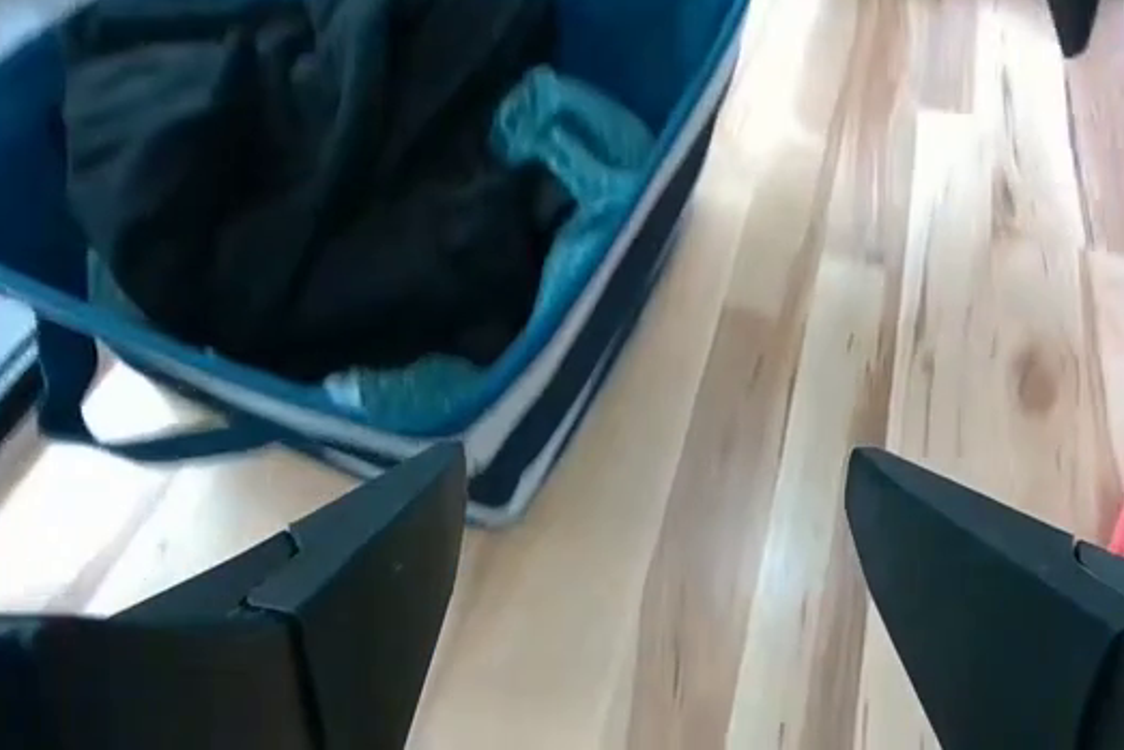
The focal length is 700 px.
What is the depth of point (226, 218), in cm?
27.4
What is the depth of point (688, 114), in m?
0.253
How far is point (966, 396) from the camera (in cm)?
33.0
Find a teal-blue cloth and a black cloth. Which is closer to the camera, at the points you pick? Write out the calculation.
Teal-blue cloth: at (564, 127), depth ≈ 34.7 cm
Black cloth: at (316, 231), depth ≈ 28.4 cm
Compare the depths: 28.4 < 34.7
Answer: black cloth
